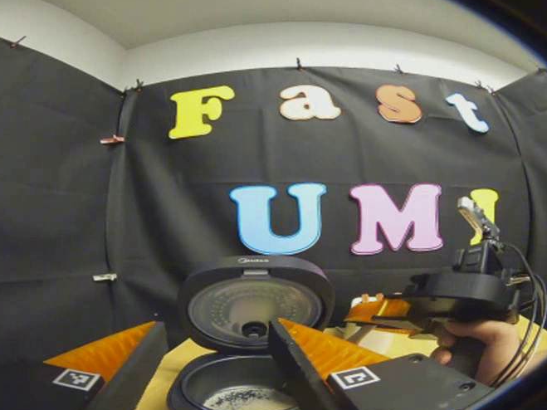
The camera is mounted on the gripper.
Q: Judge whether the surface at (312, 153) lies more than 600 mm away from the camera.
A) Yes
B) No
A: A)
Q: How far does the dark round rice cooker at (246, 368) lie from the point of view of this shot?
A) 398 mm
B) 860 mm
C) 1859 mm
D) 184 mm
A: A)
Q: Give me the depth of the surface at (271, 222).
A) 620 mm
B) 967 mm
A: B)
